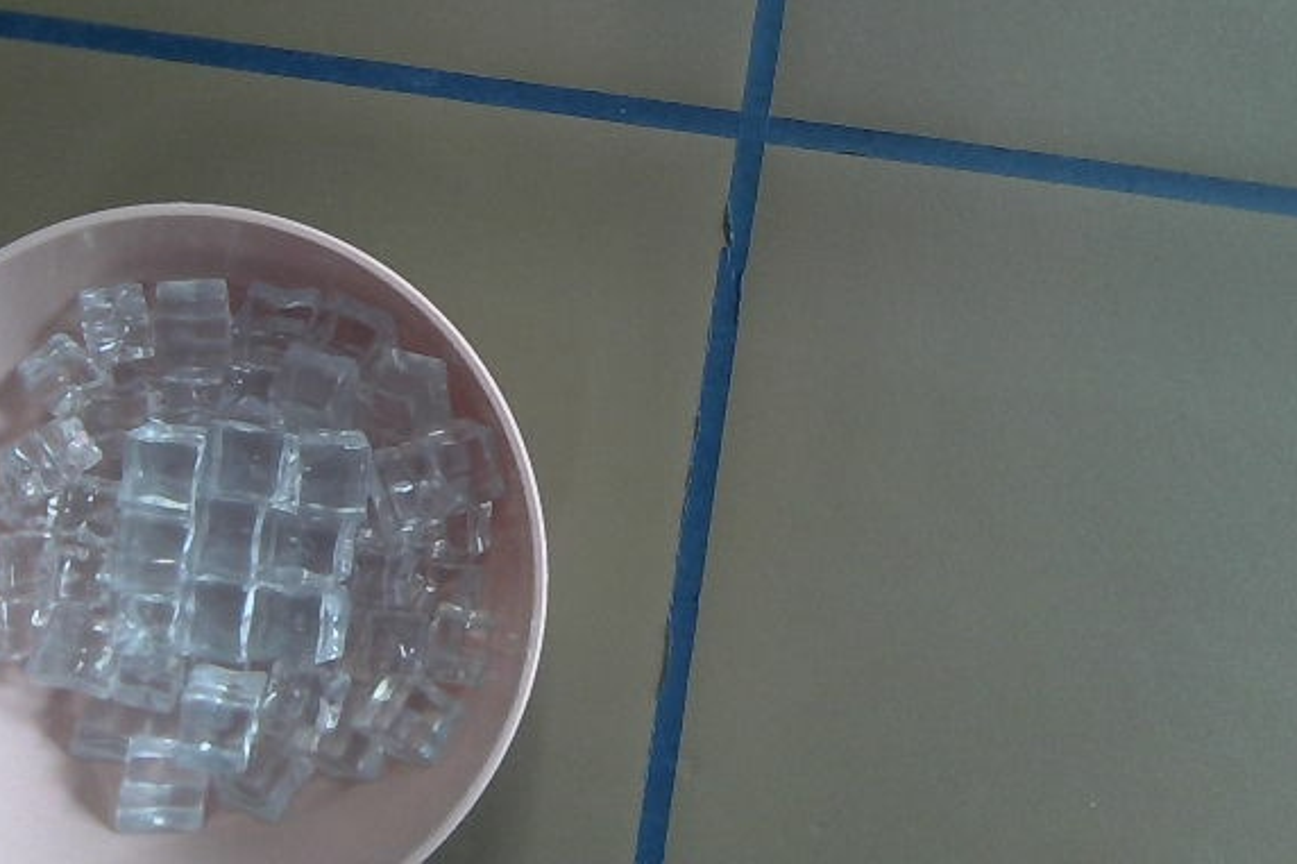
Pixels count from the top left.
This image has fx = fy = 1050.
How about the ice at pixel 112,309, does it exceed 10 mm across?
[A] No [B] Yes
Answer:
B
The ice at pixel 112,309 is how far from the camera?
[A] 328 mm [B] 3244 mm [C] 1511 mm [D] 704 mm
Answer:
A
